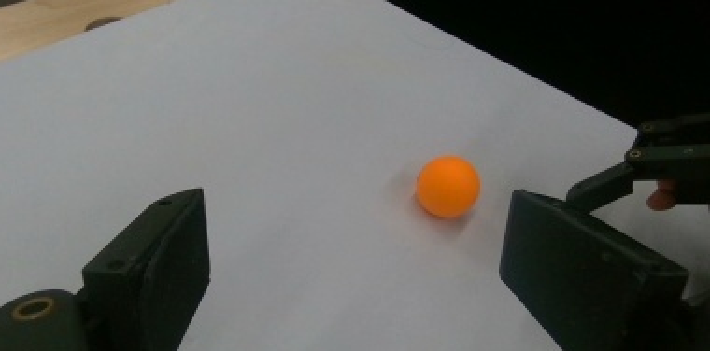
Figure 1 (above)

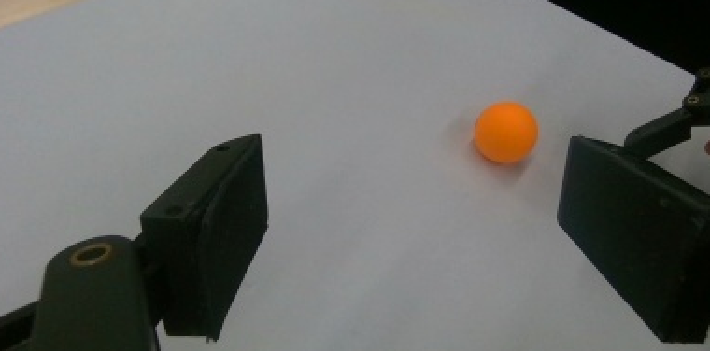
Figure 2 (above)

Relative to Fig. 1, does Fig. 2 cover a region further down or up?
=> Down
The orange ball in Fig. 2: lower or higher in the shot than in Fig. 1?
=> Higher
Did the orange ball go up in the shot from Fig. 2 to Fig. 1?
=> No
